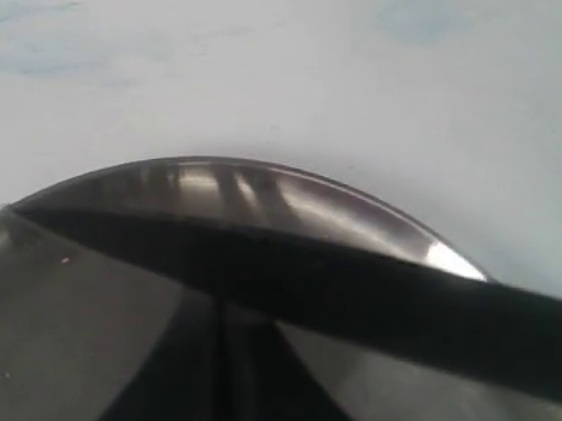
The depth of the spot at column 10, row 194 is 27.6 centimeters.
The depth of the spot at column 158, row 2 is 37.2 centimeters.
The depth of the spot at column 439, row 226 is 31.9 centimeters.
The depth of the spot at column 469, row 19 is 42.5 centimeters.
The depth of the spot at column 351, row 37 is 39.0 centimeters.
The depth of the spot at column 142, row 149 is 30.6 centimeters.
